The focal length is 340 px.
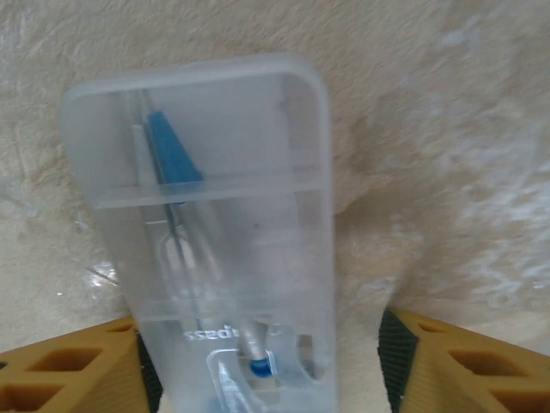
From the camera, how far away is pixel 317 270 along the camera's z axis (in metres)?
0.075

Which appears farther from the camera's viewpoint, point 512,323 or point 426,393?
point 512,323

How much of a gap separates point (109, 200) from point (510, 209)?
8.5 centimetres

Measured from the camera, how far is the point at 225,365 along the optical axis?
0.081m

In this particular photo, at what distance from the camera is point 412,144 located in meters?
0.067

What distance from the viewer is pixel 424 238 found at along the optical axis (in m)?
0.078

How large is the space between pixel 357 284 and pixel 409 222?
2.1cm

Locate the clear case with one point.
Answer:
(215, 215)

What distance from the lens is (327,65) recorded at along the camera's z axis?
61 millimetres

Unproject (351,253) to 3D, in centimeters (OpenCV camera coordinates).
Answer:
(1.9, 1.2, 8.0)

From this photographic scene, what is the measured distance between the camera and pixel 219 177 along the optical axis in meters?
0.067

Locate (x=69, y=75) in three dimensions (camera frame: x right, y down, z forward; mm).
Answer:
(-38, -24, 62)

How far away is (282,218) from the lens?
0.228ft

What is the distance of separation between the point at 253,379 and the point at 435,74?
7.9cm

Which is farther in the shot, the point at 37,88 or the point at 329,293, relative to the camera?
the point at 329,293

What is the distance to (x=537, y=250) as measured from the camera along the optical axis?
79 mm

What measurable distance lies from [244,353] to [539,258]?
7.4cm

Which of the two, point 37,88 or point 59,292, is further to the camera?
point 59,292
